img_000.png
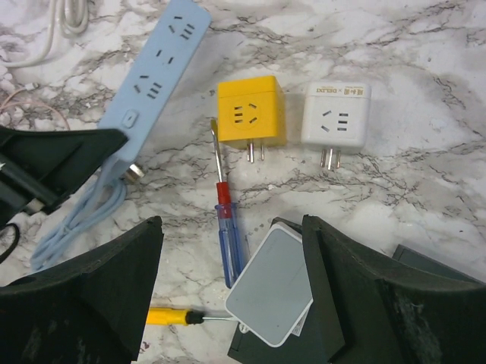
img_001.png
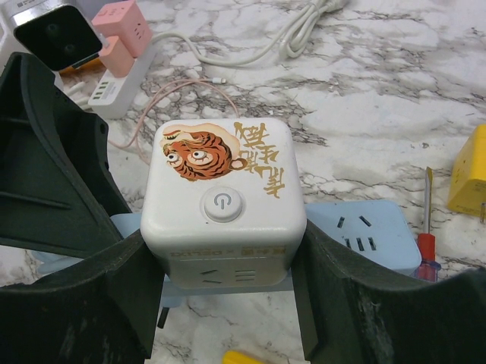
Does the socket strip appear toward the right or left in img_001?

Right

